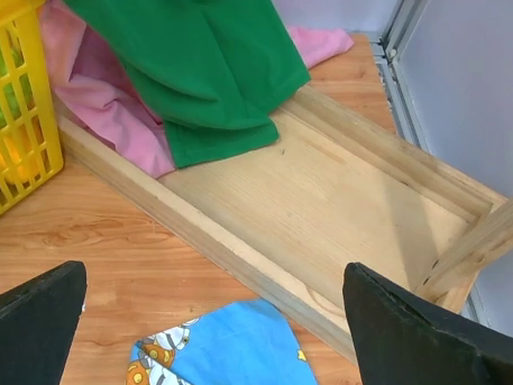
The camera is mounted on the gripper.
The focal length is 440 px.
(1) Keeping the green shirt @ (188,18) still, would the gripper need to go left to be in line with it?
A: Yes B: No
Solution: A
(2) Would a 70 centimeters forward shift leave the gripper's fingertips beyond the green shirt @ (188,18)?
A: Yes B: No
Solution: A
